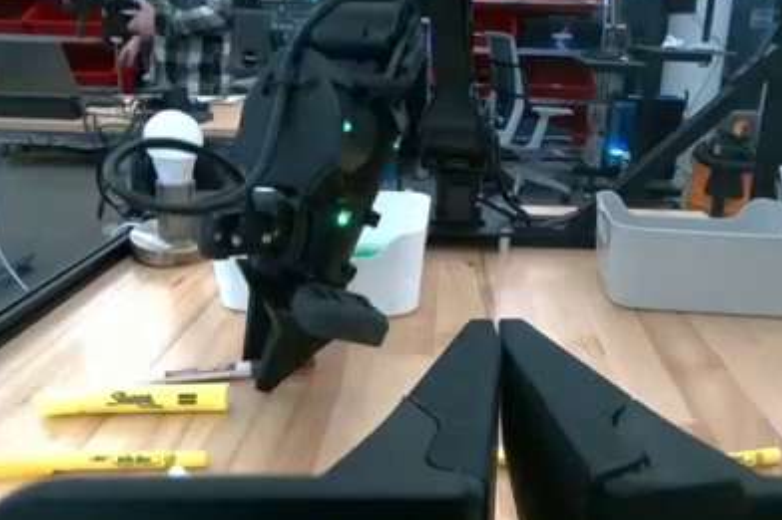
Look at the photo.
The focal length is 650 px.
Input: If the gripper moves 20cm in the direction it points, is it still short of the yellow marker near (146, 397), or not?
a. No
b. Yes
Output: b
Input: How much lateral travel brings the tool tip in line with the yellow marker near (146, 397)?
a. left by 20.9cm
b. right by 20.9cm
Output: a
